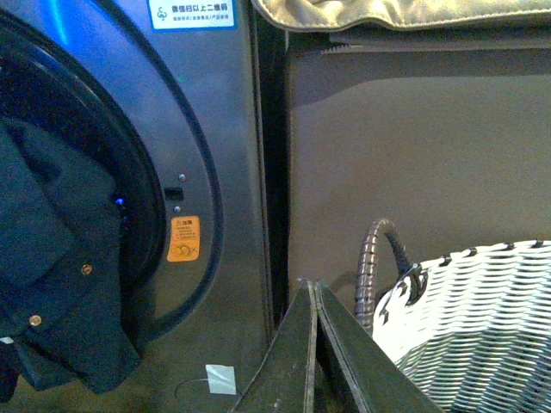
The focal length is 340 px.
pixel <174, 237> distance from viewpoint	384 mm
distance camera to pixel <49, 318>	333 mm
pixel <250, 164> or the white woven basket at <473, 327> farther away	the white woven basket at <473, 327>
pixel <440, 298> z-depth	349 mm
